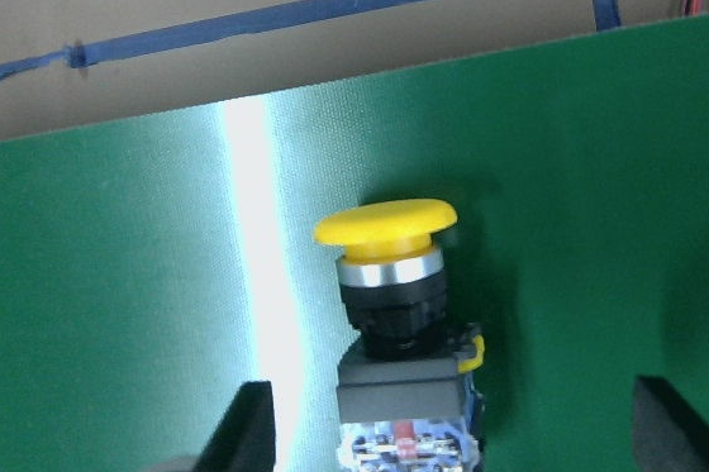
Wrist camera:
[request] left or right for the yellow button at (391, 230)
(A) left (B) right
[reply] (A)
